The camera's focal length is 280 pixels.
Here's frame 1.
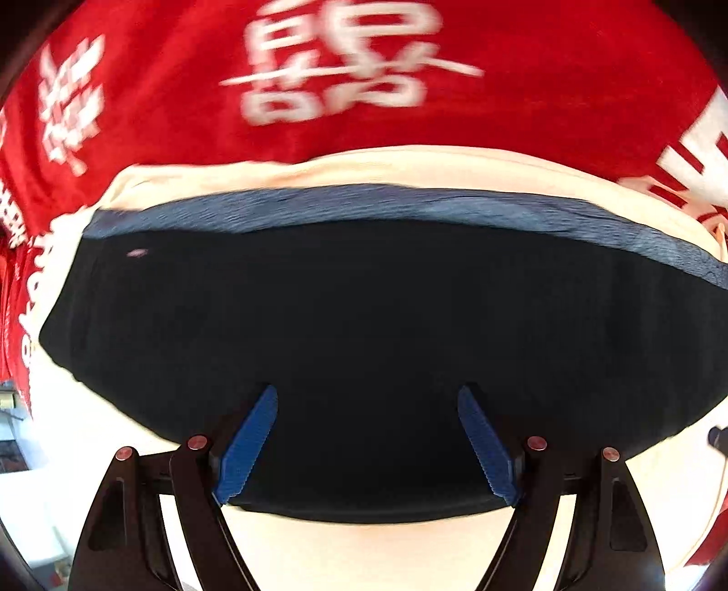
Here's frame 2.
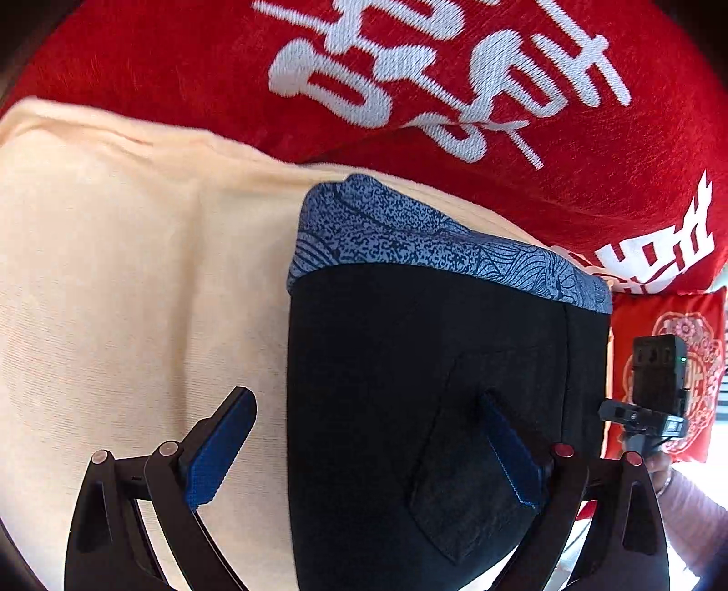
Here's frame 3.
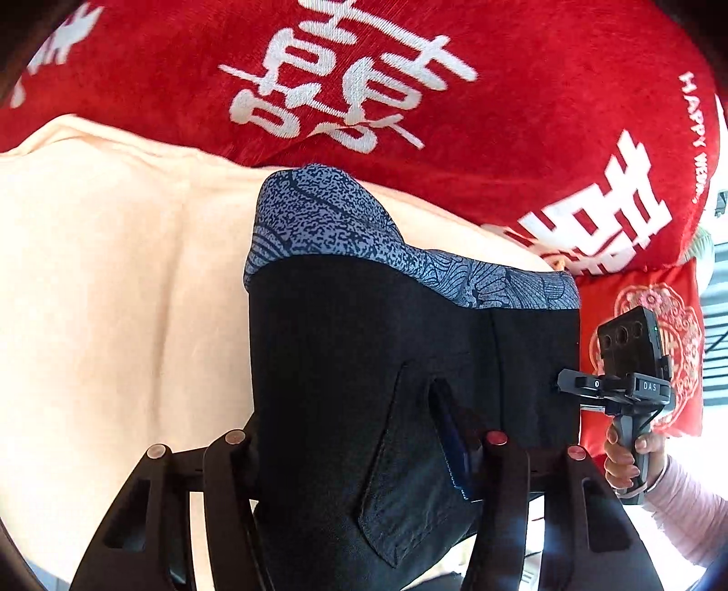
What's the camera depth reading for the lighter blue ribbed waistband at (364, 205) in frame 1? Around 18.0 centimeters
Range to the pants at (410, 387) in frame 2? Around 9.5 centimeters
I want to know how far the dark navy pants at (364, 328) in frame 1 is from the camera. Around 15.3 centimeters
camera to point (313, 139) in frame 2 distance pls Around 13.2 centimeters
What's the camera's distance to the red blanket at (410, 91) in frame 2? Around 9.7 centimeters
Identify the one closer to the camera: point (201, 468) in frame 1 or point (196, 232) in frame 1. Point (201, 468) in frame 1
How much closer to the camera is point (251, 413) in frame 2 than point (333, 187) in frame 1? 8.1 centimeters
